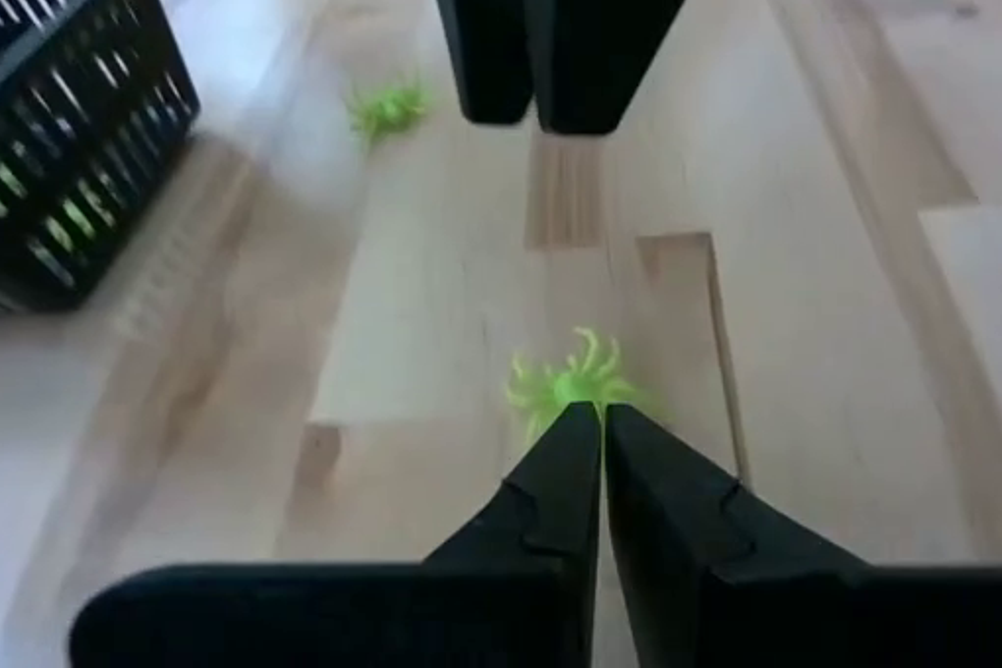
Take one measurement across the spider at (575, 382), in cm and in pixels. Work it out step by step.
True span ≈ 2.2 cm
Edge pixels: (517, 408), (620, 363)
Apparent span = √((620 − 517)² + (408 − 363)²) = 112 px
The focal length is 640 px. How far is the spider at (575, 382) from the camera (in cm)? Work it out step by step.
Depth = focal length × true span ÷ apparent span = 640 × 2.2 ÷ 112 = 12.6 cm
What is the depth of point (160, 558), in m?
0.121
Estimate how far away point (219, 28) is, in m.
0.254
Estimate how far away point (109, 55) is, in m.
0.167
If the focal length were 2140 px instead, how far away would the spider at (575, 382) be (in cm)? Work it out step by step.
Depth = focal length × true span ÷ apparent span = 2140 × 2.2 ÷ 112 = 42.0 cm
